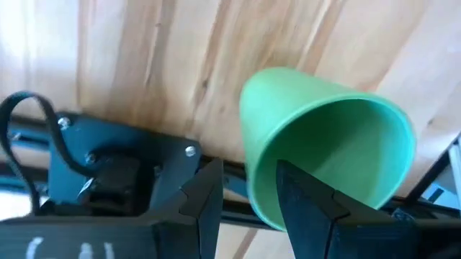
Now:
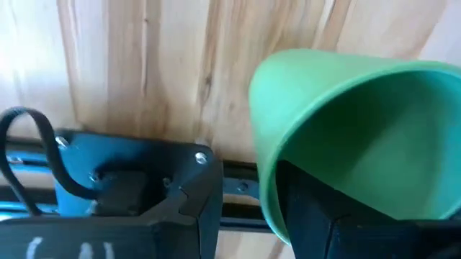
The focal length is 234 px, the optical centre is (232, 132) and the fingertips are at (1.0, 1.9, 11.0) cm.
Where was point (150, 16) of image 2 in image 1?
[163, 22]
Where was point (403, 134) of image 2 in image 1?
[357, 147]
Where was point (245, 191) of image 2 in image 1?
[225, 185]
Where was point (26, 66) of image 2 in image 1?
[38, 49]
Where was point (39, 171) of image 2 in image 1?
[36, 149]
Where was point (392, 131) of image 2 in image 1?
[349, 144]
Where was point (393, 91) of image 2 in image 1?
[351, 112]
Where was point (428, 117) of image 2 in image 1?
[373, 137]
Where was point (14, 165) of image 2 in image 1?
[13, 140]
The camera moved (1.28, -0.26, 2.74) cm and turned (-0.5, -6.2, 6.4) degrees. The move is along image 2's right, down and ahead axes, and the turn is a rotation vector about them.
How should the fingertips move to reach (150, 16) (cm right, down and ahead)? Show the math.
Match in image 1: (163, 22)
Lens distortion: small
Without the rotation = (163, 22) rotated by (0.5, 6.2, -6.4) degrees = (178, 29)
Parallax in x = 178 - 150 = 28 px
Pixels from centre = 178 - 232 = -54 px
Depth = (focal length · move right - pixels from centre · move ahead) / parallax = (234 · 1.28 - (-54) · 2.74) / 28 = (299.52 - (-147.96)) / 28 = 447.48 / 28 = 16.0 cm
Right of the camera = (x - centre x) · depth / focal length = (150 - 232) · 16.0 / 234 = -5.6 cm
Down from the camera = (y - centre y) · depth / focal length = (16 - 132) · 16.0 / 234 = -7.9 cm
From the fingertips = (right, down, depth) - fingertips = (-5.6, -7.9, 16.0) - (1.0, 1.9, 11.0) = (-6.6, -9.8, 5.0) cm
Is that point where the fingertips would close? no
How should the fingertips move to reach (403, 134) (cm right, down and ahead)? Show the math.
Match in image 1: (357, 147)
Lens distortion: small
Without the rotation = (357, 147) rotated by (0.5, 6.2, -6.4) degrees = (392, 129)
Parallax in x = 392 - 403 = -11 px
Pixels from centre = 392 - 232 = 160 px
Depth = (focal length · move right - pixels from centre · move ahead) / parallax = (234 · 1.28 - 160 · 2.74) / (-11) = (299.52 - 438.4) / (-11) = -138.88 / (-11) = 12.6 cm
Right of the camera ≈ 9.4 cm
Down from the camera ≈ 0.1 cm
From the fingertips = (right, down, depth) - fingertips = (9.4, 0.1, 12.6) - (1.0, 1.9, 11.0) = (8.4, -1.8, 1.6) cm
Is that point where the fingertips would close? no
